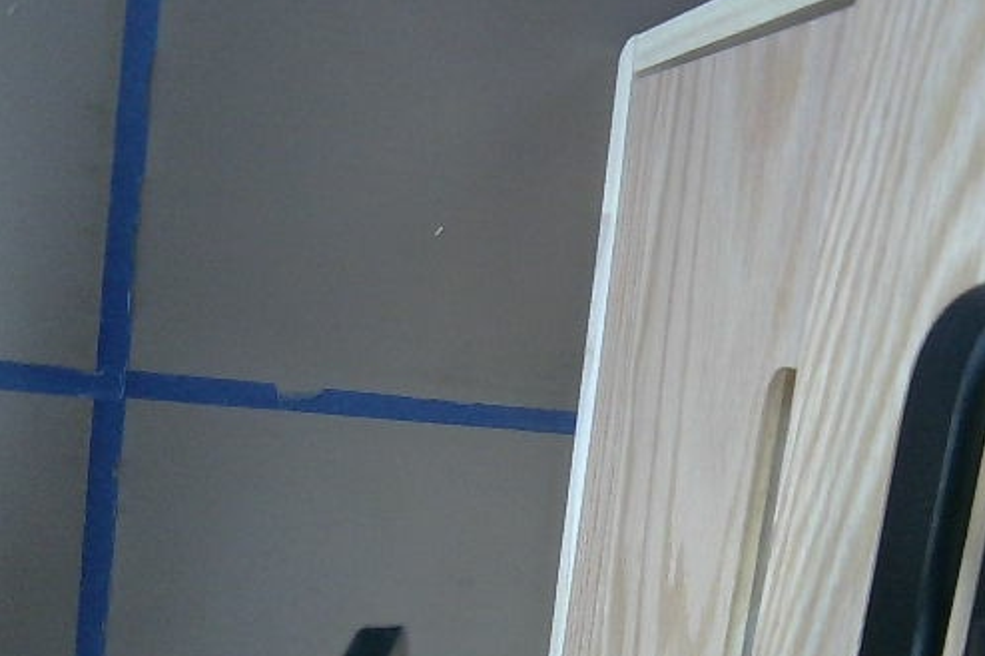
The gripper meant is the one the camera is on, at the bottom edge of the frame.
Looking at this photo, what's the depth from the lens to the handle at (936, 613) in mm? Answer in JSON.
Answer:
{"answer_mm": 141}
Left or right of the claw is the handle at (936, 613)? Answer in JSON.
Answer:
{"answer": "right"}
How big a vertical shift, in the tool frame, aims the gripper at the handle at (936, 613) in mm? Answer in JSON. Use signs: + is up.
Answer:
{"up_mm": 14}
